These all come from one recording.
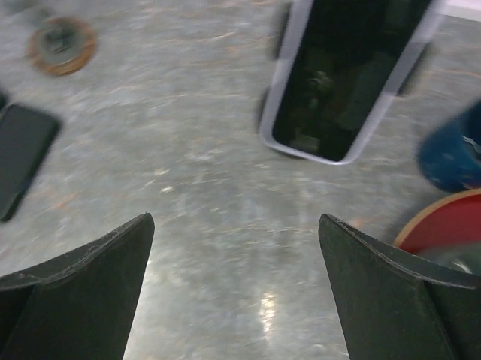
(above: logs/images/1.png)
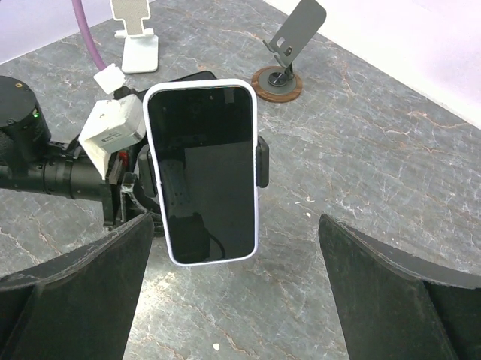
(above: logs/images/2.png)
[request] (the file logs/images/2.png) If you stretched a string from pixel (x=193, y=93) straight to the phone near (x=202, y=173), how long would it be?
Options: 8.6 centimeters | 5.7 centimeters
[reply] 5.7 centimeters
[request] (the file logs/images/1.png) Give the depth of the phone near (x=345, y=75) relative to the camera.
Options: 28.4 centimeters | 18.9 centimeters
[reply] 18.9 centimeters
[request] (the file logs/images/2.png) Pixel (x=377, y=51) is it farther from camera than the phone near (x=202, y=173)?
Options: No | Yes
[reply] Yes
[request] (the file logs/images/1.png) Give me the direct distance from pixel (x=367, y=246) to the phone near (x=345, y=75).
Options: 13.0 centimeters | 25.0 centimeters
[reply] 13.0 centimeters
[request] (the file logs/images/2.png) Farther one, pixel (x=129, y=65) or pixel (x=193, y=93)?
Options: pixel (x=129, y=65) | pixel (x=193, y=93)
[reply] pixel (x=129, y=65)
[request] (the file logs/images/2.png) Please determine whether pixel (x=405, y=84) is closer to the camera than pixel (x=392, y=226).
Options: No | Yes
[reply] No
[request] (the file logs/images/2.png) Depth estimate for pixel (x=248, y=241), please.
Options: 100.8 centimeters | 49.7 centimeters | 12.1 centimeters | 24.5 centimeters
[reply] 24.5 centimeters
